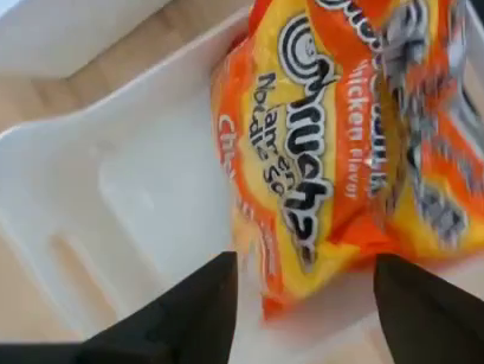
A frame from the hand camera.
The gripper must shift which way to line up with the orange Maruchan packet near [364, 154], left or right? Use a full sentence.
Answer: To bring the tool in line with the orange Maruchan packet near [364, 154], nudge it right.
